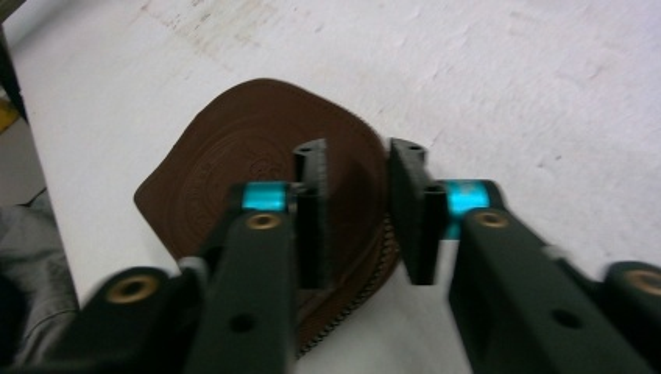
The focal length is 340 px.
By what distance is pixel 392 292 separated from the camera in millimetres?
111

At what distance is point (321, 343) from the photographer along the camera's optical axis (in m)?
0.11

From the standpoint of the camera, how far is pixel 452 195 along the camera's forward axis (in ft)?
0.27

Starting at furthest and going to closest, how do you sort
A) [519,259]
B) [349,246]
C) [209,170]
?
[209,170], [349,246], [519,259]

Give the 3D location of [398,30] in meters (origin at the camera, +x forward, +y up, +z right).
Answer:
(0.169, 0.078, 0.034)

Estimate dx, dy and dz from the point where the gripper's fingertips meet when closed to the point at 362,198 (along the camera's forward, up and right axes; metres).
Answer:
(0.001, 0.002, 0.002)

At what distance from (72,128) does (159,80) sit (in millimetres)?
84

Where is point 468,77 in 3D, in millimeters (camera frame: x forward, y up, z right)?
(141, 46, 58)

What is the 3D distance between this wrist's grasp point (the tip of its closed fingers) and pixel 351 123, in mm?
37

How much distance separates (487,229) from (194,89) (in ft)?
0.66

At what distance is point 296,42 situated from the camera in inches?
7.69

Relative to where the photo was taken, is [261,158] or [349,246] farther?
[261,158]

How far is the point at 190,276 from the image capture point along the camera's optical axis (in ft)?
0.21

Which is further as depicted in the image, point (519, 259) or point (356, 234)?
point (356, 234)

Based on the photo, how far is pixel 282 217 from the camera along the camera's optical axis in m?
0.07

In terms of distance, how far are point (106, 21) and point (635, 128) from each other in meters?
0.40

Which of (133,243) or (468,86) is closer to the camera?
(468,86)

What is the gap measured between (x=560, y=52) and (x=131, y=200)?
0.716 feet

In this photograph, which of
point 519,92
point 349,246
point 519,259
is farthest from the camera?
point 519,92

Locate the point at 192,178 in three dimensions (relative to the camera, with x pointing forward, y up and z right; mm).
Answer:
(161, 4, -65)

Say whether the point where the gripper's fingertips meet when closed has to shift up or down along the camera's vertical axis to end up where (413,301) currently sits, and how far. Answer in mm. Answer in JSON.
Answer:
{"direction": "down", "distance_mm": 31}

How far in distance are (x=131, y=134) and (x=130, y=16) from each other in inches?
6.26

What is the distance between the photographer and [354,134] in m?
0.13

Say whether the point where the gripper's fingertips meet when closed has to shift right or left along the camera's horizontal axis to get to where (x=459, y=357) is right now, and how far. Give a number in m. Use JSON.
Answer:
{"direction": "right", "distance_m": 0.029}

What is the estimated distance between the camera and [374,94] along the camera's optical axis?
15.6 cm

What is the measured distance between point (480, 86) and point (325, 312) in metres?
0.11

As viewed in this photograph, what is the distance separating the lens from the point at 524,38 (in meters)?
0.14
